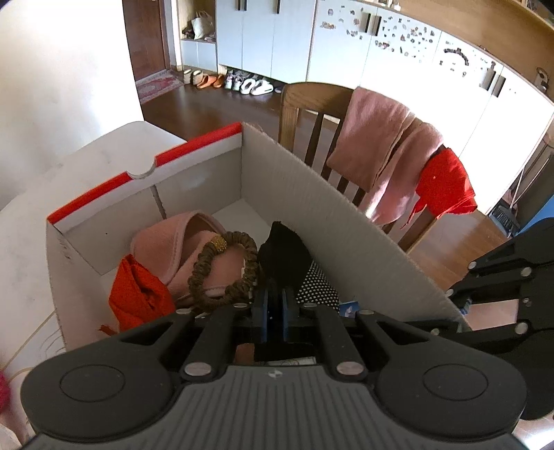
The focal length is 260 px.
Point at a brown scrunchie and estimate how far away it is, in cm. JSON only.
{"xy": [237, 291], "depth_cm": 19.3}
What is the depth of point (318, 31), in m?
1.365
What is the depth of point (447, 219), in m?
1.378
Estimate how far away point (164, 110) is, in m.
1.868
